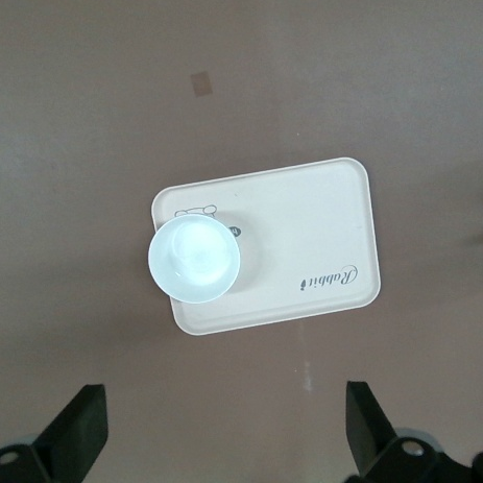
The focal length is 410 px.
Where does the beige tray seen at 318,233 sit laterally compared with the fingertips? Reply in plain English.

The sideways correction needed to align the end effector with the beige tray seen at 318,233 is 4.1 inches to the right.

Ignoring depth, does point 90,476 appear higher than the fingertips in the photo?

Nope.

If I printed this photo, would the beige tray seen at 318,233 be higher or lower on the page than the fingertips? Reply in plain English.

The beige tray seen at 318,233 is higher in the photo.

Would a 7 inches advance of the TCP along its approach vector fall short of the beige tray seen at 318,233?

yep

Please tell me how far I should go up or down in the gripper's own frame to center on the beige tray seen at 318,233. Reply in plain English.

The gripper's vertical error to the beige tray seen at 318,233, expressed in its own frame, is 1.2 inches up.

